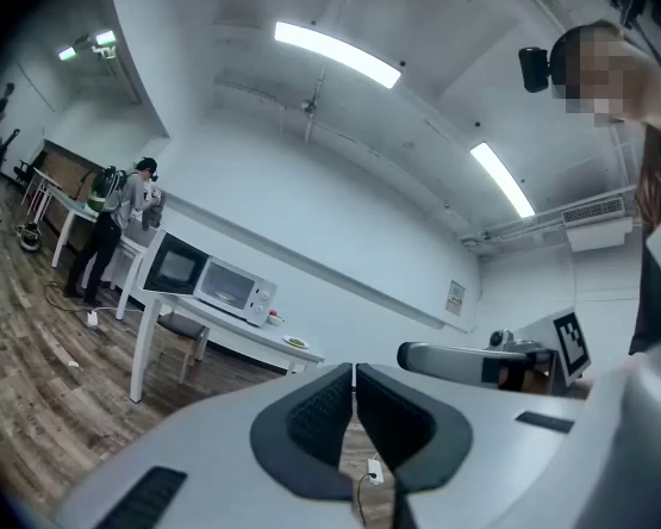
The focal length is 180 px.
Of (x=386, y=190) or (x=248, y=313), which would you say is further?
(x=386, y=190)

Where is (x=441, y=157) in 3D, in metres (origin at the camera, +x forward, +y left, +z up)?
(2.024, -1.475, 1.498)

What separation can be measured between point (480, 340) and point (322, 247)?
3296 millimetres

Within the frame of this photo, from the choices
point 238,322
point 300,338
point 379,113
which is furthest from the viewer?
point 379,113

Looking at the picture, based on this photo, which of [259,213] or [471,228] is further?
[471,228]

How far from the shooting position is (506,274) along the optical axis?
8.101 feet

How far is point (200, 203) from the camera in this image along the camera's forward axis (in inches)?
78.09

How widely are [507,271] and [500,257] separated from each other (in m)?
0.35

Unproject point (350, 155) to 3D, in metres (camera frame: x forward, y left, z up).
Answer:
(2.472, -0.276, 1.630)

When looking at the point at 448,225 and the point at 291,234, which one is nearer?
the point at 291,234

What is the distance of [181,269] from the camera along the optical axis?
73.4 centimetres

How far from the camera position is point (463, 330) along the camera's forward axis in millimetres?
2706

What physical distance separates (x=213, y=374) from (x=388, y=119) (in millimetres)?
3442

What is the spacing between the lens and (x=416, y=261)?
8.516ft

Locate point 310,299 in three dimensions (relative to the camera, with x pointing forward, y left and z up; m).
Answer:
(2.217, 0.256, -0.438)

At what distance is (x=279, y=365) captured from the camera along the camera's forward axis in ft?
6.52

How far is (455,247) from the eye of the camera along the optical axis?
9.512 ft

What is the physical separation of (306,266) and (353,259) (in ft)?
2.00

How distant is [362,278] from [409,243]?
97.4 centimetres

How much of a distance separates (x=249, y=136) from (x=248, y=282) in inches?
96.75

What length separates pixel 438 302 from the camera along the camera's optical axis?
2.62m

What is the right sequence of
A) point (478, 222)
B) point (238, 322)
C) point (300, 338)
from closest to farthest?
1. point (238, 322)
2. point (300, 338)
3. point (478, 222)

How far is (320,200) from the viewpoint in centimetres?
235.7
